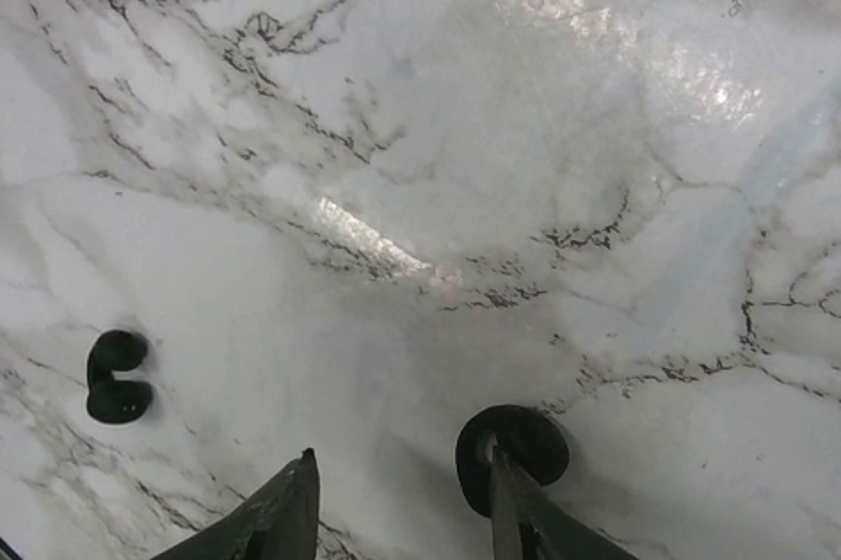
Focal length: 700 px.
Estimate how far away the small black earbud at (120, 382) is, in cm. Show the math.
True size ≈ 2.6 cm
Endpoints: (120, 331), (120, 424)
Apparent size = 424 - 331 = 93 px
Distance = focal length × true size / apparent size = 700 × 2.6 / 93 = 19.6 cm
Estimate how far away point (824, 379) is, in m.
0.134
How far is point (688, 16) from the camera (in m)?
0.129
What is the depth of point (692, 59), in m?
0.130
